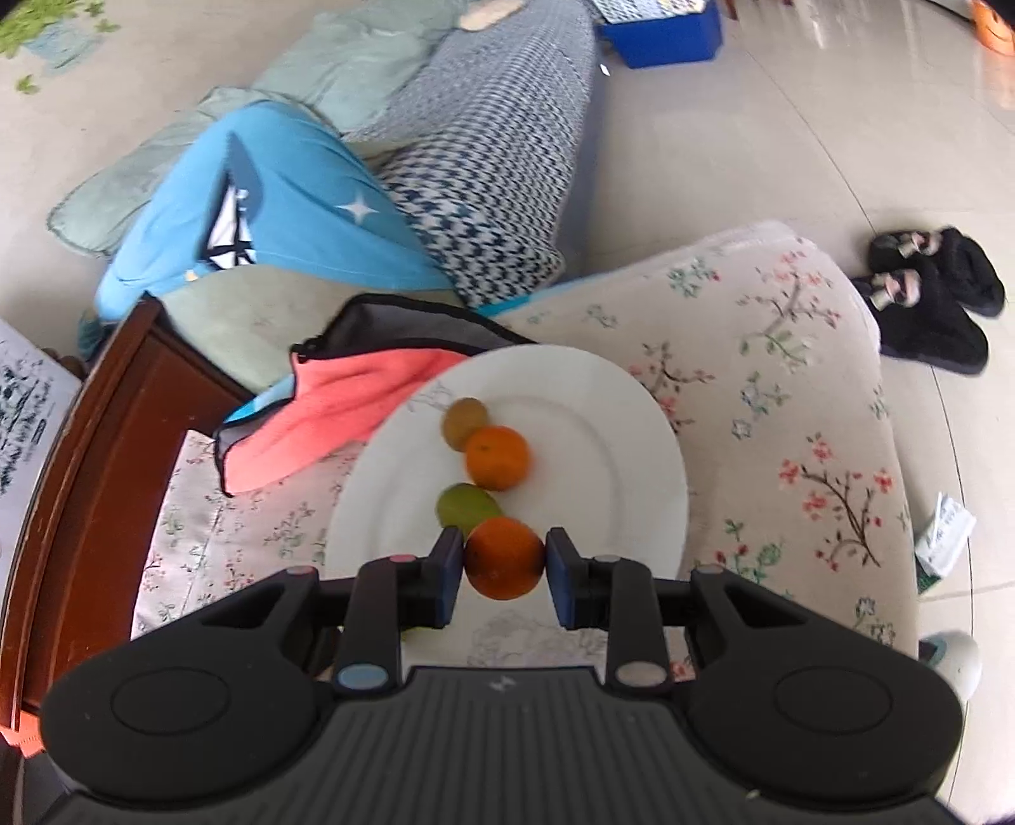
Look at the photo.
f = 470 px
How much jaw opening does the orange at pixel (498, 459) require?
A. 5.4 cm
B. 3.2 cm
B
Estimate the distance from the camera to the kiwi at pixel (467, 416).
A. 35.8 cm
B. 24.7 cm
B
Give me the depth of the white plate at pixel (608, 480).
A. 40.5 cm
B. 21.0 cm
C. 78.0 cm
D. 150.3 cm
B
